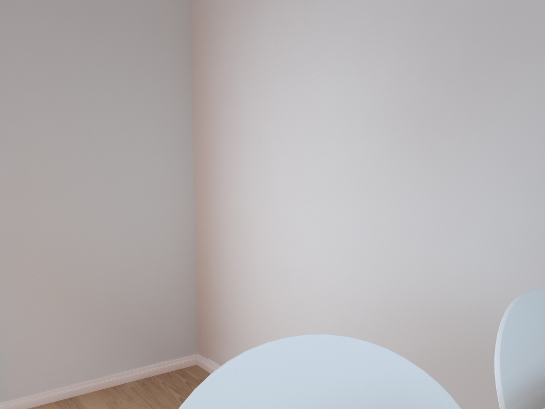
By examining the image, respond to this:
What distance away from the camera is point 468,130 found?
1369 mm

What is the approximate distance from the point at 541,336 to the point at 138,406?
1.97 meters

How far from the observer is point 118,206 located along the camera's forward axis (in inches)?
101

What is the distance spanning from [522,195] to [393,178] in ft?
1.41

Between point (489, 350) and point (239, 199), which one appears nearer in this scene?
point (489, 350)

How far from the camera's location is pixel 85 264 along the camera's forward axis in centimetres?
246

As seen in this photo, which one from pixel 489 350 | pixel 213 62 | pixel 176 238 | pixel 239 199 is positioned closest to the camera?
pixel 489 350

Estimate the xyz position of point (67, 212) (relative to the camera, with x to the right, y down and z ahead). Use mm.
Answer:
(-972, 69, 2406)

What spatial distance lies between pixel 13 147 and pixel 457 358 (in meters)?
2.09

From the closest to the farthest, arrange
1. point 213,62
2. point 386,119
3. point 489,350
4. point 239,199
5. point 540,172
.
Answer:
point 540,172, point 489,350, point 386,119, point 239,199, point 213,62

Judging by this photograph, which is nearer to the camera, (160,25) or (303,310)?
(303,310)

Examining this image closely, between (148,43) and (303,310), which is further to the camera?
(148,43)

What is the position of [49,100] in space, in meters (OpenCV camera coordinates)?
(-1.04, -0.49, 2.35)

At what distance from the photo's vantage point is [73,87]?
241cm

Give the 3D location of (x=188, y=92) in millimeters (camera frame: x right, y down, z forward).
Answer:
(-411, -629, 2779)

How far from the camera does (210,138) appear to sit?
263cm

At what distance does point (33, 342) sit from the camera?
2.32 metres

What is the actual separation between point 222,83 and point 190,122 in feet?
1.30

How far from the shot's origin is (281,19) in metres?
2.06

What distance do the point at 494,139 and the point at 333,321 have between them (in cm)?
92

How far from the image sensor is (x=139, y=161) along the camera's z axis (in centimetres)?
261

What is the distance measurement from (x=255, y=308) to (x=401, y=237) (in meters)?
0.98

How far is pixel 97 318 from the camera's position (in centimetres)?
250
